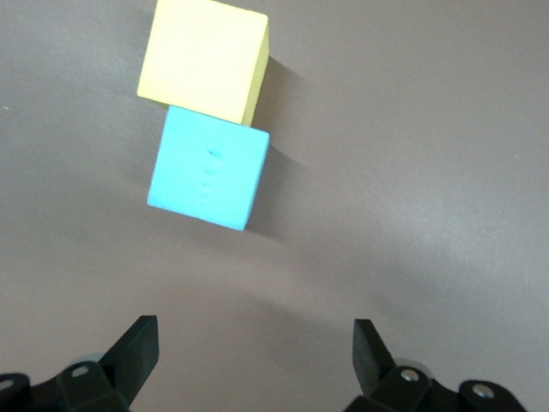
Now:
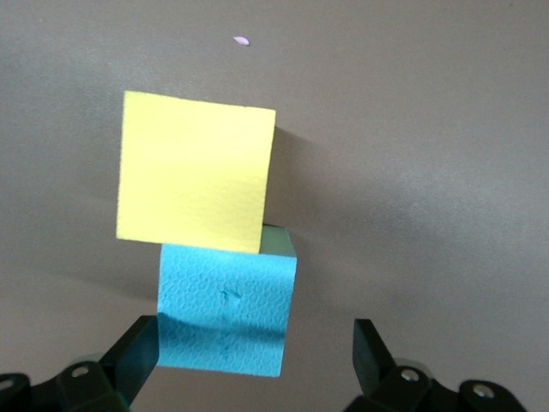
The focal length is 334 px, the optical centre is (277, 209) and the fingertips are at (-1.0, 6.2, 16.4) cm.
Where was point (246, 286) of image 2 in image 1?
[228, 150]
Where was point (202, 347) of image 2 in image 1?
[186, 194]
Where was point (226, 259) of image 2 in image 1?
[216, 125]
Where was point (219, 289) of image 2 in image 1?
[207, 149]
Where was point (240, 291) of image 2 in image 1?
[223, 153]
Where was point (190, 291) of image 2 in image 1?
[185, 147]
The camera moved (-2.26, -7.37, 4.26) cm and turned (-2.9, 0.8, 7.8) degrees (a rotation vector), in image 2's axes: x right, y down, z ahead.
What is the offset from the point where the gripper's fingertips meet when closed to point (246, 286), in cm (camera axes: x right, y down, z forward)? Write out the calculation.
Match in image 1: (228, 150)
Lens distortion: small
Without the rotation = (228, 150) rotated by (2.9, -0.8, -7.8) degrees = (214, 140)
Parallax in y = 140 - 286 = -146 px
Pixels from centre = 140 - 209 = -69 px
Depth = (focal length * move down - pixels from centre * move ahead) / parallax = (334 * (-7.37) - (-69) * 4.26) / (-146) = (-2461.58 - (-293.94)) / (-146) = -2167.64 / (-146) = 14.8 cm
Right of the camera = (x - centre x) * depth / focal length = (246 - 277) * 14.8 / 334 = -1.4 cm
Down from the camera = (y - centre y) * depth / focal length = (286 - 209) * 14.8 / 334 = 3.4 cm
From the fingertips = (right, down, depth) - fingertips = (-1.4, 3.4, 14.8) - (-1.0, 6.2, 16.4) = (-0.4, -2.8, -1.6) cm
Would closing now pinch that exact spot? no
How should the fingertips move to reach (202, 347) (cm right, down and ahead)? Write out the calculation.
Match in image 1: (186, 194)
Lens distortion: small
Without the rotation = (186, 194) rotated by (2.9, -0.8, -7.8) degrees = (178, 190)
Parallax in y = 190 - 347 = -157 px
Pixels from centre = 190 - 209 = -19 px
Depth = (focal length * move down - pixels from centre * move ahead) / parallax = (334 * (-7.37) - (-19) * 4.26) / (-157) = (-2461.58 - (-80.94)) / (-157) = -2380.64 / (-157) = 15.2 cm
Right of the camera = (x - centre x) * depth / focal length = (202 - 277) * 15.2 / 334 = -3.4 cm
Down from the camera = (y - centre y) * depth / focal length = (347 - 209) * 15.2 / 334 = 6.3 cm
From the fingertips = (right, down, depth) - fingertips = (-3.4, 6.3, 15.2) - (-1.0, 6.2, 16.4) = (-2.4, 0.1, -1.2) cm
Would closing now pinch that exact spot? maybe
